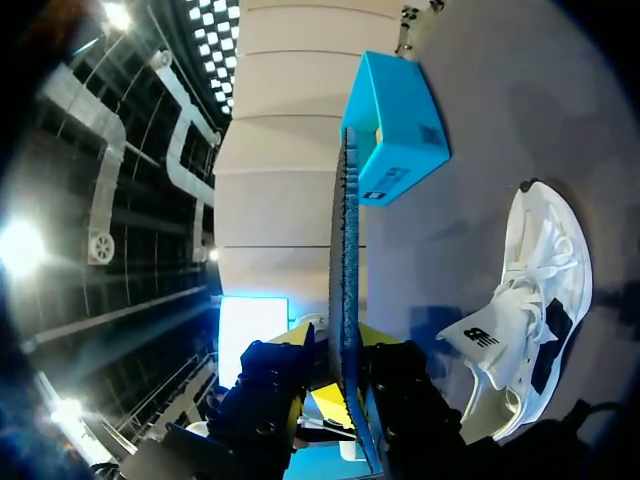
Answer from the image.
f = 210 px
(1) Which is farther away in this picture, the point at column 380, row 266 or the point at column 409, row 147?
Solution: the point at column 380, row 266
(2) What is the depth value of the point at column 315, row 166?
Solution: 170 cm
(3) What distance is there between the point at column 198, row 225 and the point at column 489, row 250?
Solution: 642 cm
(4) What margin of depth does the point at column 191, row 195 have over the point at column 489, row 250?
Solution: 447 cm
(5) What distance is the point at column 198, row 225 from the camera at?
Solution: 513 cm
